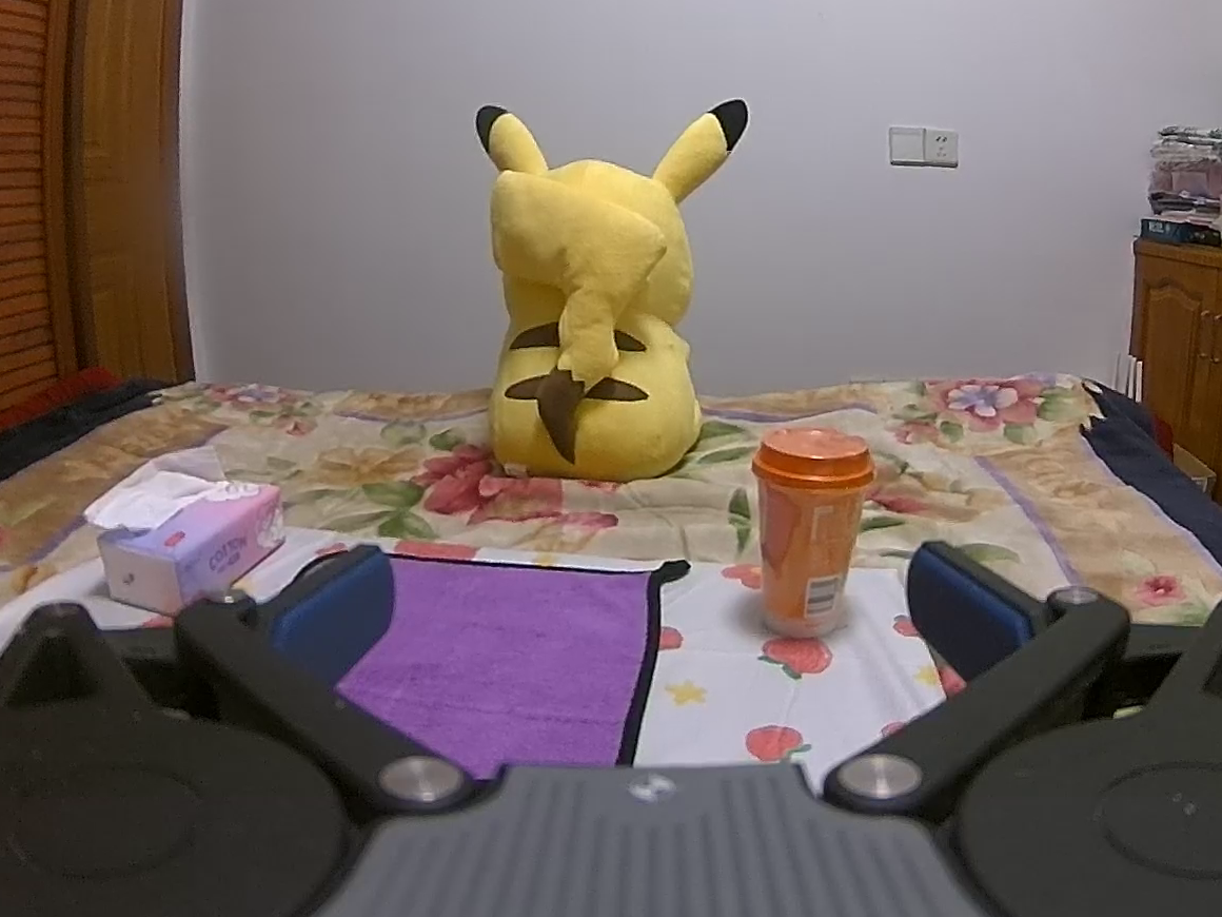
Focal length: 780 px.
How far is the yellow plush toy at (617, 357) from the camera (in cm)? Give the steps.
Real span ≈ 36.2 cm
Opposite edges: (613, 164), (621, 479)
Span in the image = √((621 − 613)² + (479 − 164)²) = 315 px
Distance from the camera = focal length × real span ÷ span in the image = 780 × 36.2 ÷ 315 = 89.6 cm
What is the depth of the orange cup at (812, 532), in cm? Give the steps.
Real span ≈ 6.6 cm
Opposite edges: (760, 532), (858, 532)
Span in the image = 858 − 760 = 98 px
Distance from the camera = focal length × real span ÷ span in the image = 780 × 6.6 ÷ 98 = 52.5 cm
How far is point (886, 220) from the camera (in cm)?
179.5
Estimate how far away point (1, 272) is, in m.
0.78
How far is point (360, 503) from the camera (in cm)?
78.9
